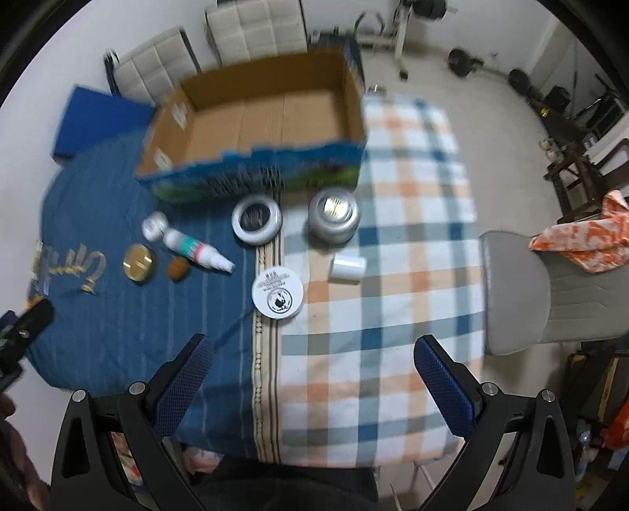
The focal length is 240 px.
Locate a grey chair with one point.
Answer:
(550, 291)

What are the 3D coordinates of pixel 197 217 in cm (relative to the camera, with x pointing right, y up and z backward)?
(-19.0, 8.2, -36.5)

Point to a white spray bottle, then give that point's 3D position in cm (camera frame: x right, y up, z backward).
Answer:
(197, 250), at (-16.9, 2.3, -32.7)

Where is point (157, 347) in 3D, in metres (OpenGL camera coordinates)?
(-0.259, -0.134, -0.328)

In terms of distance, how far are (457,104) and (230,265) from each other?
6.293 ft

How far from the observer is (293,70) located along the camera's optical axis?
1.137ft

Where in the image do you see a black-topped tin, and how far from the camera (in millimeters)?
[256, 219], 332 millimeters

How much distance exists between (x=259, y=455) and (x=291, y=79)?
2.173 feet

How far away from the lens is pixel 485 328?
556 millimetres

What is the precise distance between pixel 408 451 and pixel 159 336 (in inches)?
17.31

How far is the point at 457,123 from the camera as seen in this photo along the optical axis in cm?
120.4

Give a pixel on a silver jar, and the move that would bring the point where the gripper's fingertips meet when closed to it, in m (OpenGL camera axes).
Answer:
(334,214), offset (0.028, 0.104, -0.181)

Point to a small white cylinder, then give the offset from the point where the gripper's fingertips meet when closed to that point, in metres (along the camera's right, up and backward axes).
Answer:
(348, 268), offset (0.045, 0.034, -0.182)

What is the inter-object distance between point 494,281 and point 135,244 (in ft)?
3.00

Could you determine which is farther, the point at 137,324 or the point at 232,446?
the point at 137,324

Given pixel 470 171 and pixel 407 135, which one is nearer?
pixel 407 135

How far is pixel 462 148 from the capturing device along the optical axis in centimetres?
116.1

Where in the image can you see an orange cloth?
(586, 240)

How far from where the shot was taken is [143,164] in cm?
28.4

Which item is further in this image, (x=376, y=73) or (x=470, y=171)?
(x=376, y=73)

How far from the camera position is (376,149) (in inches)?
14.35

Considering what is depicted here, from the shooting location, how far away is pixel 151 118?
0.72m

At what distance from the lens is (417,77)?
1312mm
